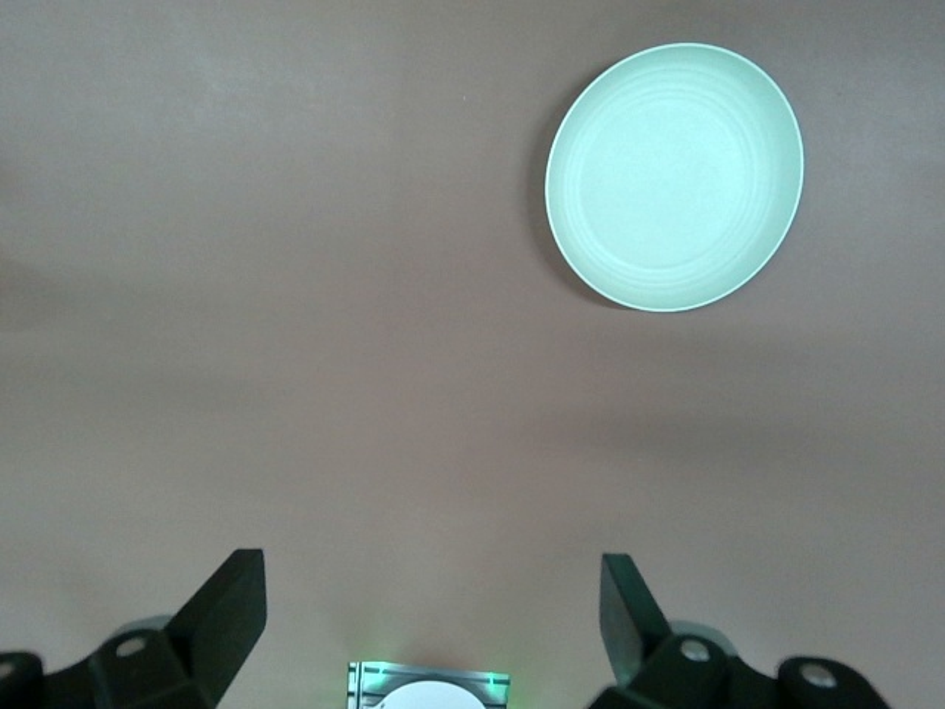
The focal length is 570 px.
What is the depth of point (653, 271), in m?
0.54
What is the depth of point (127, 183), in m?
0.53
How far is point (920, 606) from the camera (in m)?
0.66
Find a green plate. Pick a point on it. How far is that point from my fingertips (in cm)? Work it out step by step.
Where the fingertips would meet: pixel (438, 564), depth ~ 16.4 cm
Green plate: pixel (674, 177), depth ~ 51.9 cm
Forward = object depth - fingertip depth = 51.9 - 16.4 = 35.5 cm
Right of the fingertips ~ 19.1 cm
Down from the fingertips ~ -22.3 cm
Distance = sqrt(forward**2 + right**2 + down**2) = sqrt(35.5**2 + 19.1**2 + (-22.3)**2) = 46.1 cm
